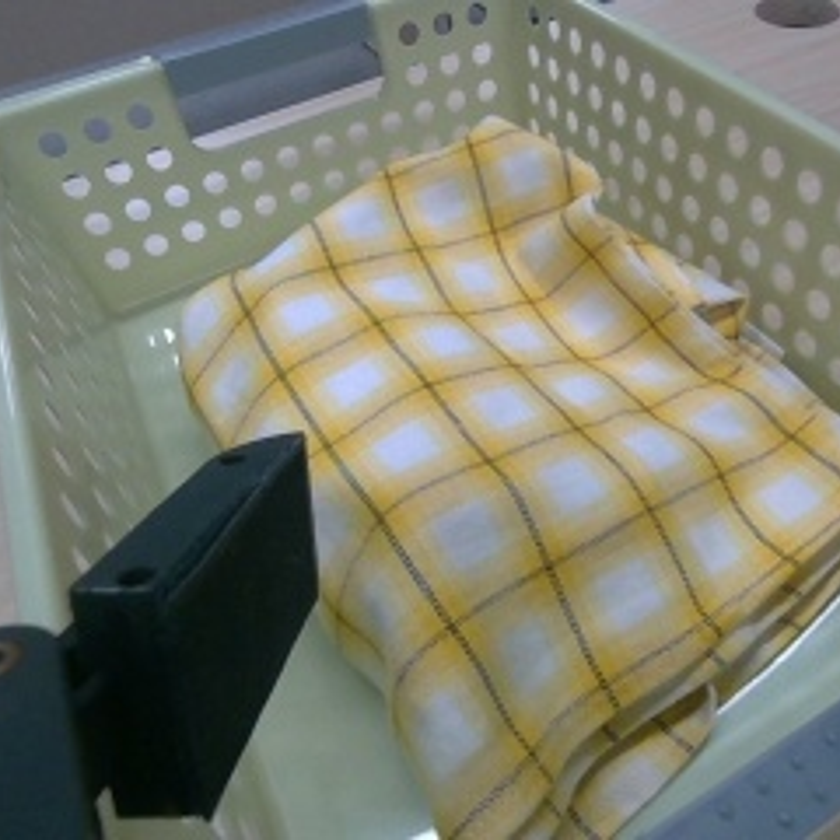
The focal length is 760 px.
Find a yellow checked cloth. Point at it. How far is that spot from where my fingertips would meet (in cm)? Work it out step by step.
Where the fingertips would meet: pixel (593, 470), depth ≈ 11.4 cm
Yellow checked cloth: pixel (586, 481), depth ≈ 18.4 cm
Forward = object depth − fingertip depth = 18.4 − 11.4 = 7.0 cm
Right of the fingertips ≈ 0.4 cm
Down from the fingertips ≈ 0.7 cm
Total distance = √(forward² + right² + down²) = √(7.0² + 0.4² + 0.7²) = 7.0 cm
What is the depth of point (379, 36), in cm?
29.0
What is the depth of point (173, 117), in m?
0.271
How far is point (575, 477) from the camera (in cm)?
18.3
